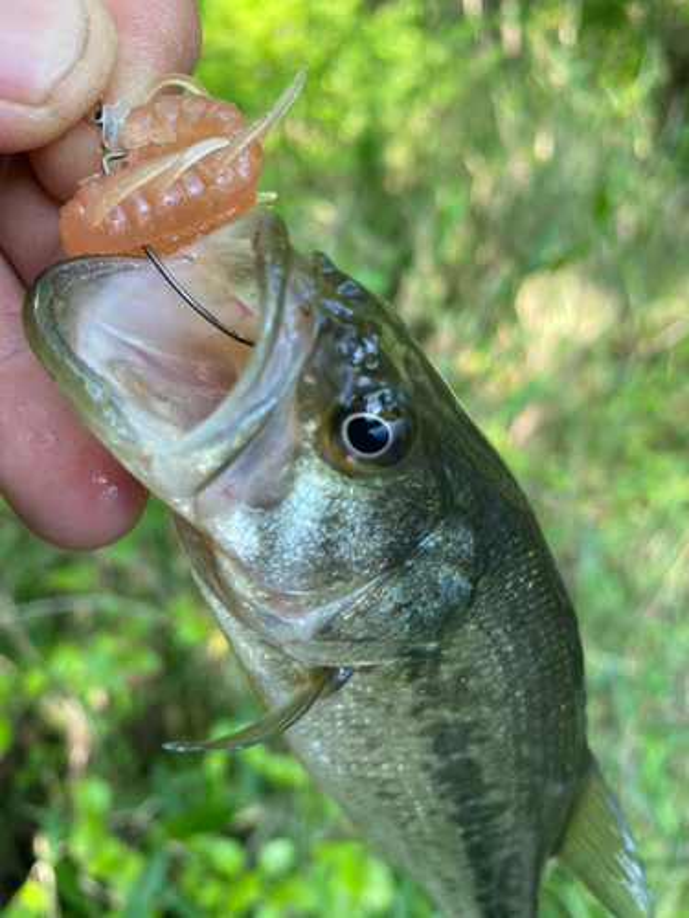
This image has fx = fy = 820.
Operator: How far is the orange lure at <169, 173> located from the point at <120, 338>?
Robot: 2.2 cm
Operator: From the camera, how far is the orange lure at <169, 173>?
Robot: 10.3 cm
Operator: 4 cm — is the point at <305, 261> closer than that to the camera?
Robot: No
